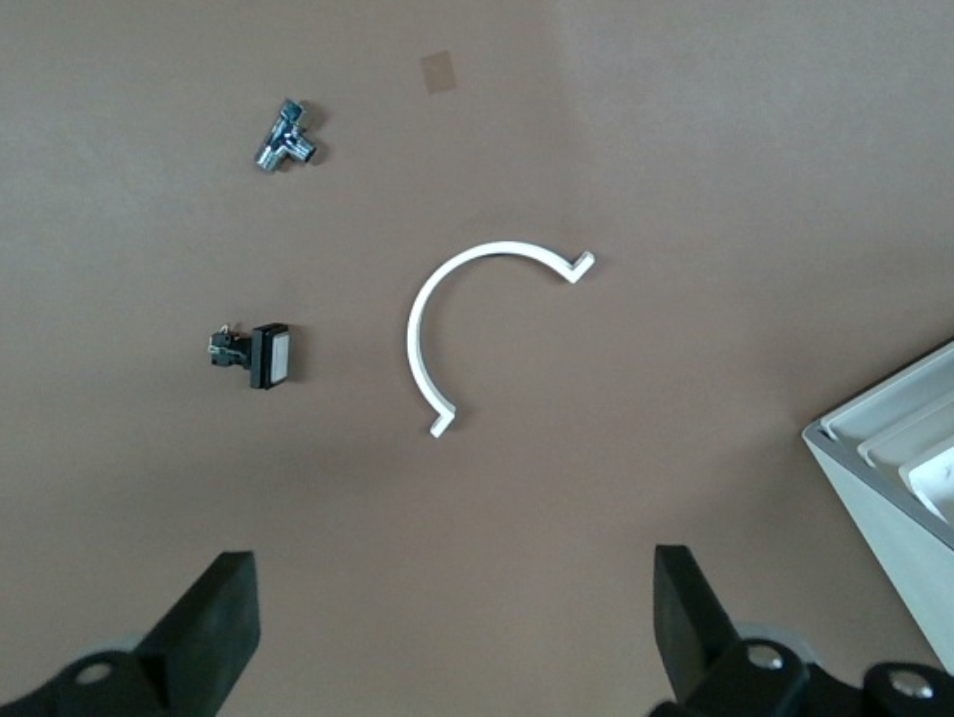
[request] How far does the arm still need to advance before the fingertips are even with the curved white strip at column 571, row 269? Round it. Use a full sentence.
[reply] Along where the gripper points, the separation between its tips and the curved white strip at column 571, row 269 is 39 centimeters.
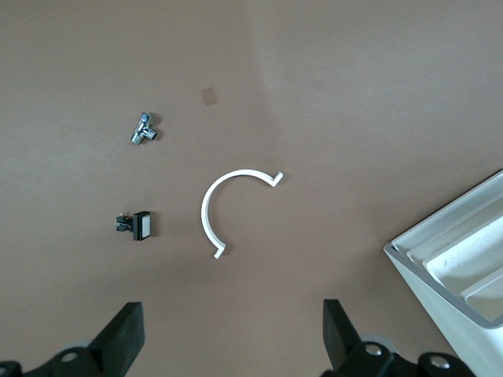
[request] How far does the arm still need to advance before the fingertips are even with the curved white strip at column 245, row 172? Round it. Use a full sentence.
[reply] Along where the gripper points, the separation between its tips and the curved white strip at column 245, row 172 is 40 centimeters.
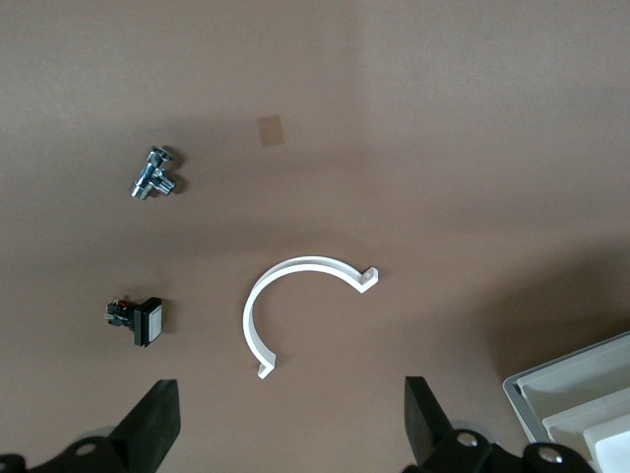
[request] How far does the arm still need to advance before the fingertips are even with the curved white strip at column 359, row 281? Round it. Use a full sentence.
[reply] Along where the gripper points, the separation between its tips and the curved white strip at column 359, row 281 is 27 centimeters.
